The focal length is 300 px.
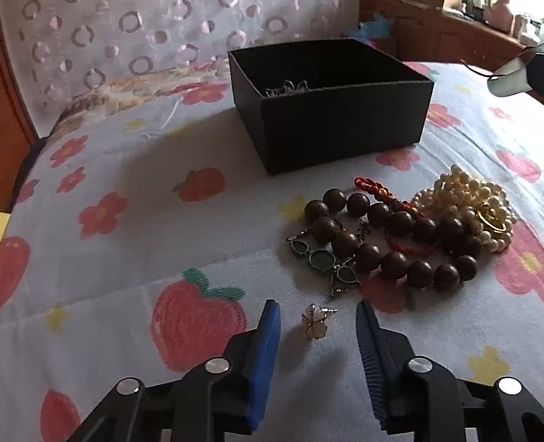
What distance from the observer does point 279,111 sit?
168 millimetres

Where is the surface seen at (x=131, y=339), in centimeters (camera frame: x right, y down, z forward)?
(-7.2, 5.7, 13.2)

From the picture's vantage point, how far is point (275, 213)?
179 mm

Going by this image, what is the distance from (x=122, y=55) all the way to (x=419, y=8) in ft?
6.034

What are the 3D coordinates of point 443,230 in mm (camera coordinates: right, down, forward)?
(91, 5, 143)

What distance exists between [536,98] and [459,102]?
1154 millimetres

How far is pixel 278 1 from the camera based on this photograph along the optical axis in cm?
163.6

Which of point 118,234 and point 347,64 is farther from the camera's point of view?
point 347,64

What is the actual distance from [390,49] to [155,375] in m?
2.055

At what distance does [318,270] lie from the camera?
5.80 inches

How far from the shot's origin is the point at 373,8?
1646 millimetres

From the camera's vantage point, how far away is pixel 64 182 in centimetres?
23.5

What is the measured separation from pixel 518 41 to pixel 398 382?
169.2cm

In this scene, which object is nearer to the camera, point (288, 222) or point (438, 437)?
point (438, 437)

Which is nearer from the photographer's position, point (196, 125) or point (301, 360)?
point (301, 360)

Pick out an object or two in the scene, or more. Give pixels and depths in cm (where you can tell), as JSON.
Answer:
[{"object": "small flower-shaped earring", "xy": [317, 321], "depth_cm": 12.2}, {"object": "cluttered cabinet", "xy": [440, 16], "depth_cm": 118.8}, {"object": "strawberry-print bedspread", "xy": [123, 243], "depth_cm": 17.6}, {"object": "red cord", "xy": [379, 189]}]

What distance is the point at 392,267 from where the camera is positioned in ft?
0.441

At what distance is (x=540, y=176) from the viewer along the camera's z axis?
18.5 cm
